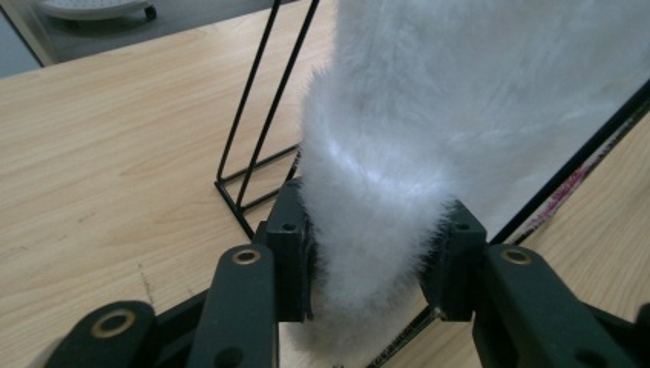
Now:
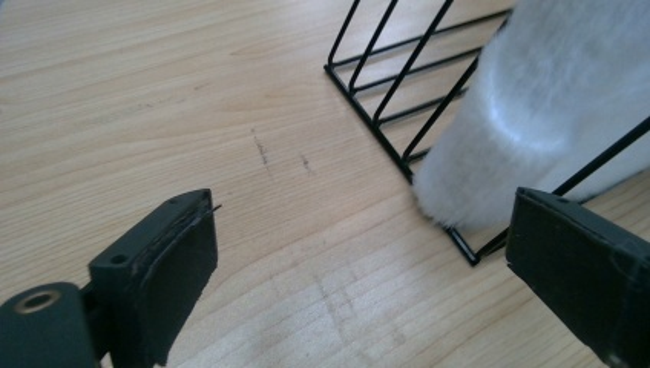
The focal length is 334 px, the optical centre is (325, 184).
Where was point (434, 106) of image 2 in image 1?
hidden
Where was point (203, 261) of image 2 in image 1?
on the gripper
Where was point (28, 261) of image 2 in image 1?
out of view
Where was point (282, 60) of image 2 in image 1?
[174, 177]
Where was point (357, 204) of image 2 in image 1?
hidden
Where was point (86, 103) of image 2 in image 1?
out of view
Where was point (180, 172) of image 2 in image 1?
[56, 329]
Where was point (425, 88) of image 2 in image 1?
hidden
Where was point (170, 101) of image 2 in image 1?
[50, 240]
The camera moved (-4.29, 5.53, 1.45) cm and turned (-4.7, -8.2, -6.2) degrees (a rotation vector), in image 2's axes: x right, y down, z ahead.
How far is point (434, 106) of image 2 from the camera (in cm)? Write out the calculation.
Same point in image 1: hidden, so can't triangulate
Depth by eye ~ 21.7 cm
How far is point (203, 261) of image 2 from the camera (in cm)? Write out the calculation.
Same point in image 1: it moves with the camera, so can't triangulate
Depth by eye ~ 8.5 cm
